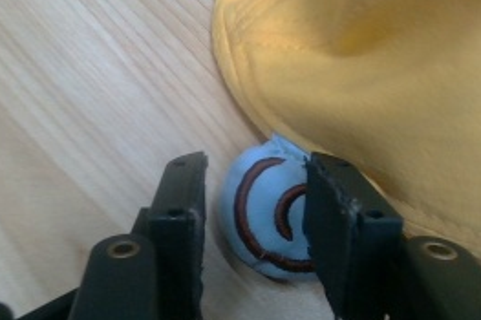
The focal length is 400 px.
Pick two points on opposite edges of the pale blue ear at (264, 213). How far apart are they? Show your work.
True size ≈ 3.8 cm
Edges: (260, 146), (269, 275)
Apparent size = √((269 − 260)² + (275 − 146)²) = 129 px
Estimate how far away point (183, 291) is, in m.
0.07
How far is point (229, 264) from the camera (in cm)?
11.9
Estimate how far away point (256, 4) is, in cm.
14.9
